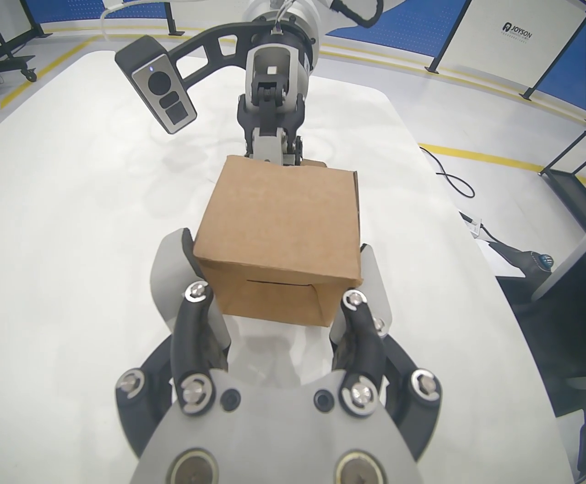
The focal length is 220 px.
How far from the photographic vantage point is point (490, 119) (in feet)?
6.24

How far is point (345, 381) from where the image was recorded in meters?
0.06

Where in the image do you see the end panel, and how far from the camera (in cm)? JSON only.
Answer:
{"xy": [275, 297], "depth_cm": 12.5}

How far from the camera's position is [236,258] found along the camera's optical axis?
0.10 meters

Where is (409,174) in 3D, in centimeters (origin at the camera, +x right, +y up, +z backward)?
(17.9, 9.8, -29.7)

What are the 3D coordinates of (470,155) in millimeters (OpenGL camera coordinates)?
(1377, 651, -1497)

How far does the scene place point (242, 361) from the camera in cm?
14.8

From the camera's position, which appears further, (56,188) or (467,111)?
(467,111)

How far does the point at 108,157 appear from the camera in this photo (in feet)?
0.76

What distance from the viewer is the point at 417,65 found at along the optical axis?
242.5 cm

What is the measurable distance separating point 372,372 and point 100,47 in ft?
10.36

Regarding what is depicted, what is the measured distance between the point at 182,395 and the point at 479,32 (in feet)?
12.61

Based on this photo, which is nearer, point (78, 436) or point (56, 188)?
point (78, 436)

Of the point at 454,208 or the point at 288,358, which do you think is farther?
the point at 454,208

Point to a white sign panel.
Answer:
[516, 41]

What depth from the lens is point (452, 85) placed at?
2.26 metres

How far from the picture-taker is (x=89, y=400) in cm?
12.2

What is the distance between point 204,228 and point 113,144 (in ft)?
0.78

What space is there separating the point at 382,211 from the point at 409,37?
3243 millimetres
